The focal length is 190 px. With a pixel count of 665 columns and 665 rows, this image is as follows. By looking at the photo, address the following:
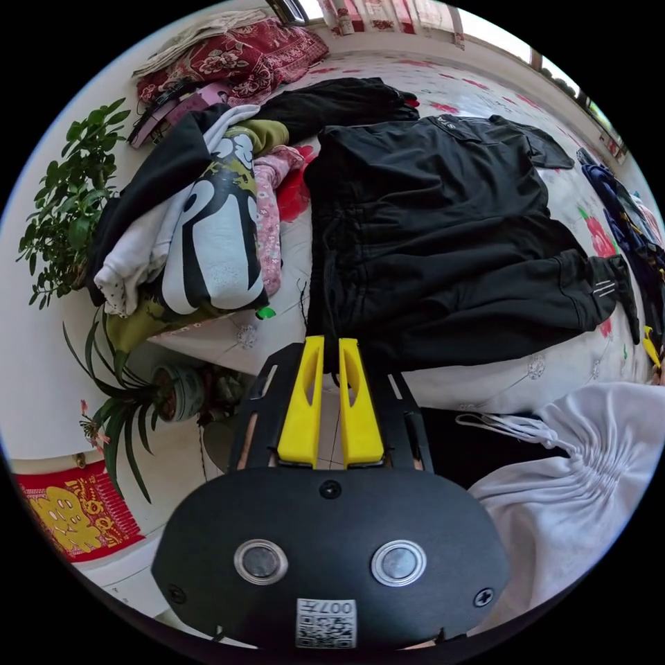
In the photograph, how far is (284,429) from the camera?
0.224ft

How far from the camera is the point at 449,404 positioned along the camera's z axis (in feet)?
0.645

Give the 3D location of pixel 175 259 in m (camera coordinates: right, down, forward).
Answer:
(-0.136, -0.067, 0.124)

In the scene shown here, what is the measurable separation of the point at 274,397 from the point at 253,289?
0.387ft

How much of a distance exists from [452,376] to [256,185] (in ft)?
1.065

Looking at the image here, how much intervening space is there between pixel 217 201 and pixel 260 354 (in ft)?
0.577

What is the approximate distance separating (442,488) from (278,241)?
0.264 metres

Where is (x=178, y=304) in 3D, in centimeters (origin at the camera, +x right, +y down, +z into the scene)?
(-13.3, -2.8, 13.1)

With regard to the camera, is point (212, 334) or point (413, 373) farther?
point (212, 334)

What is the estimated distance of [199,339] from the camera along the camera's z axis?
257 mm

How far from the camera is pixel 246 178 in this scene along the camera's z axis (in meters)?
0.150

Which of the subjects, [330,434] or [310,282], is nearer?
[310,282]

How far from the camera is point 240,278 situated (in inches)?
5.78

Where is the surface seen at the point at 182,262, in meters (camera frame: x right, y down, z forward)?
(-0.127, -0.063, 0.124)

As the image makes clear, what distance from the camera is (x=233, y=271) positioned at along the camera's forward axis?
0.141 m

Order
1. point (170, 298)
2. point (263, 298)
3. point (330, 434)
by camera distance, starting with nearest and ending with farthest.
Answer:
point (170, 298) < point (263, 298) < point (330, 434)

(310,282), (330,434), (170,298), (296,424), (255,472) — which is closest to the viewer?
(255,472)

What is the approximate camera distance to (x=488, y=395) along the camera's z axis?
179 millimetres

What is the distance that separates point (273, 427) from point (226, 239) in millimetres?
151

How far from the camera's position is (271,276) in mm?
212

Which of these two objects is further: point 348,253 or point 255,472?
point 348,253

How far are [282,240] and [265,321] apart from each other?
0.116 m

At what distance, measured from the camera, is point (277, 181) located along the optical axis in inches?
8.83
